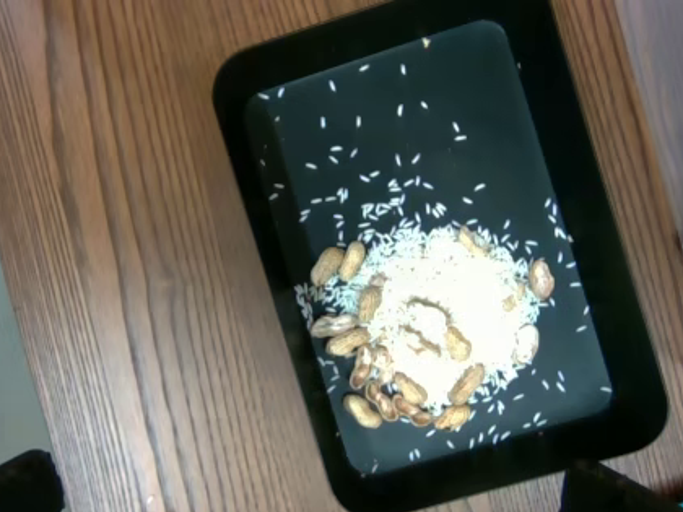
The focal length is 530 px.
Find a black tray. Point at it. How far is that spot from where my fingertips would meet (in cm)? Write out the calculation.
Where the fingertips would meet: at (306, 481), depth ≈ 9.5 cm
Black tray: at (387, 481), depth ≈ 32.8 cm
Ahead = object depth - fingertip depth = 32.8 - 9.5 = 23.3 cm
Right of the fingertips ≈ 4.8 cm
Down from the fingertips ≈ 8.3 cm
Straight-line distance = √(ahead² + right² + down²) = √(23.3² + 4.8² + 8.3²) = 25.2 cm
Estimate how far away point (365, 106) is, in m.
0.322
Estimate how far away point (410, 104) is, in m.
0.320
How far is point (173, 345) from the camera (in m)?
0.337
